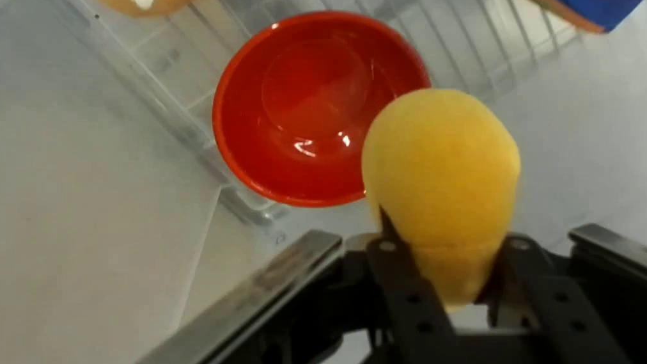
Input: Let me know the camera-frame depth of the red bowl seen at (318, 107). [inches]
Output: 14.9
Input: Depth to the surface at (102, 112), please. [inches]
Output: 13.2
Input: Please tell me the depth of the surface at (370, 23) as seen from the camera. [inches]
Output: 11.9
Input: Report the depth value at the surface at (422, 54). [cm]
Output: 37.8
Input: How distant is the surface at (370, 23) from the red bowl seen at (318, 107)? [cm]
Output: 9.4
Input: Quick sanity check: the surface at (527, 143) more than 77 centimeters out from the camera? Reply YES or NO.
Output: NO
